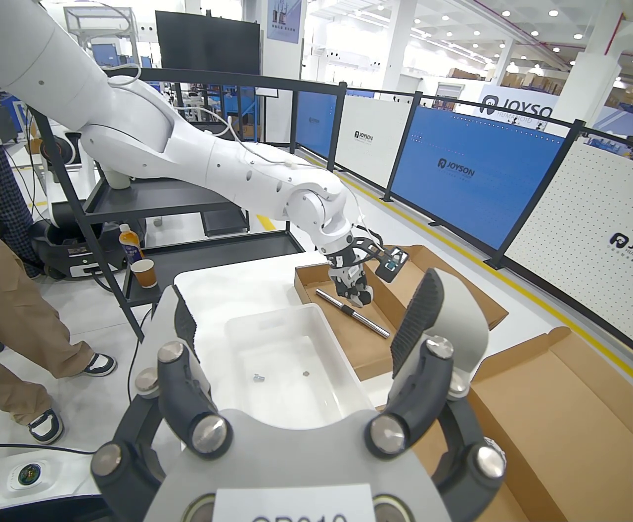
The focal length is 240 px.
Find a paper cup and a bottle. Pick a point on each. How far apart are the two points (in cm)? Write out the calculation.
Paper cup: at (144, 273), depth ≈ 77.1 cm
Bottle: at (129, 242), depth ≈ 79.3 cm
Gap across the image ≈ 12.4 cm
Depth gap = 79.3 - 77.1 = 2.2 cm
Straight-line distance = sqrt(gap across the image^2 + depth gap^2) = sqrt(12.4^2 + 2.2^2) = 12.6 cm
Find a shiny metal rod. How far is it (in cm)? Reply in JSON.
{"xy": [352, 313], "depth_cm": 59.3}
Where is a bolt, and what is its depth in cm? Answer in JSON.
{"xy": [258, 377], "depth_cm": 45.6}
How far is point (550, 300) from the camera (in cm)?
151.8
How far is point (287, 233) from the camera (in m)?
1.162
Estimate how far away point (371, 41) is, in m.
3.815
